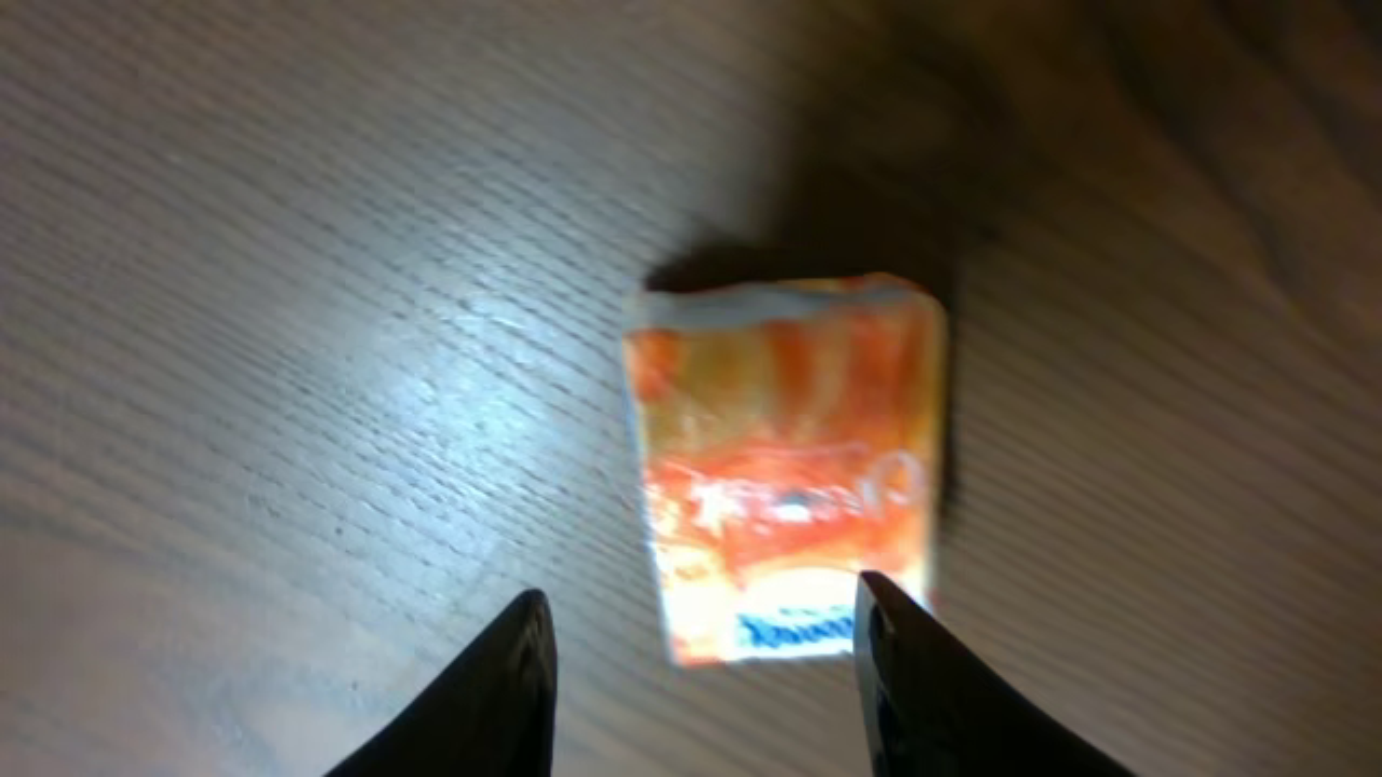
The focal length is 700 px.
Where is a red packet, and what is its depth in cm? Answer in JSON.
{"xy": [784, 370], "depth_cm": 11.6}
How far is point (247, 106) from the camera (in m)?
0.13
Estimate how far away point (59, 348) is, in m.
0.15
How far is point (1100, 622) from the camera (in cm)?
16.6
